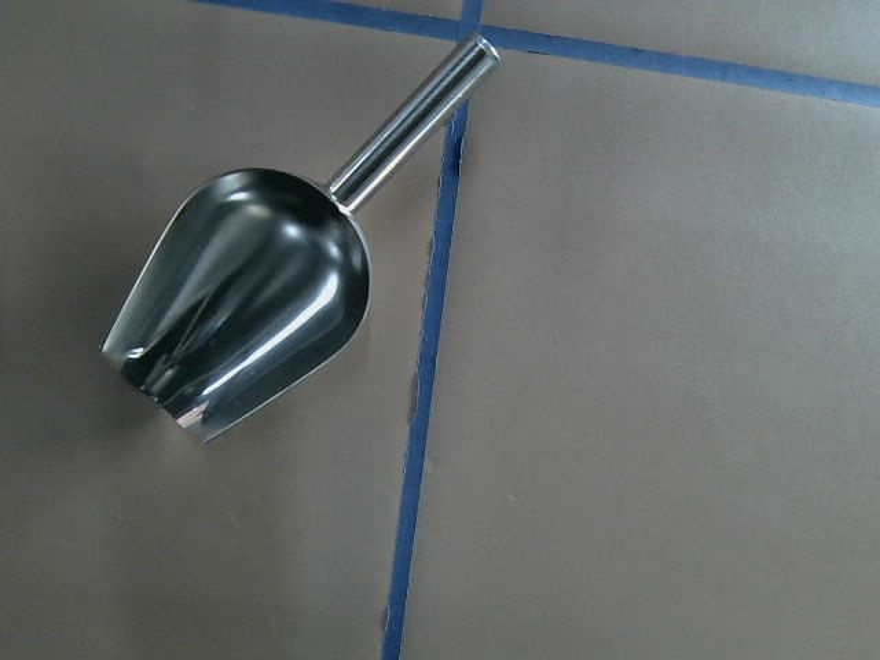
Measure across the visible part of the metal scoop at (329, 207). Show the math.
Actual size ≈ 23.5 cm
Endpoints: (145, 393), (491, 46)
Apparent size = sqrt((491 - 145)^2 + (393 - 46)^2) = 490 px
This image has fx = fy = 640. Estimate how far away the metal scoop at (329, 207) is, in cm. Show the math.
Depth = focal length * actual size / apparent size = 640 * 23.5 / 490 = 30.7 cm
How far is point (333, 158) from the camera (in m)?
0.326
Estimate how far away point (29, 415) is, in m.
0.332
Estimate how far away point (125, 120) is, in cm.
31.7
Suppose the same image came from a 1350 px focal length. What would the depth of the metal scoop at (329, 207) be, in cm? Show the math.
Depth = focal length * actual size / apparent size = 1350 * 23.5 / 490 = 64.7 cm
